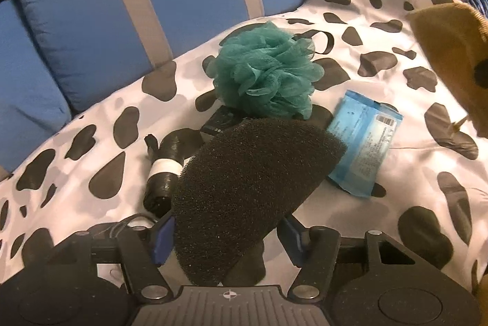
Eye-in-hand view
### Between the blue wipes pack at (363, 148) and the black foam sponge at (249, 175), how far is it (centimeters)? Digits only.
16.6

### width of the black foam sponge (centimeters)? Digits only.
6.1

### Which is further into the scene, the black foam sponge or the cow-print sheet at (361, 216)?
cow-print sheet

### I'd like the distance from the camera to the blue wipes pack. Report lengths in centimeters. Digits only.
24.2

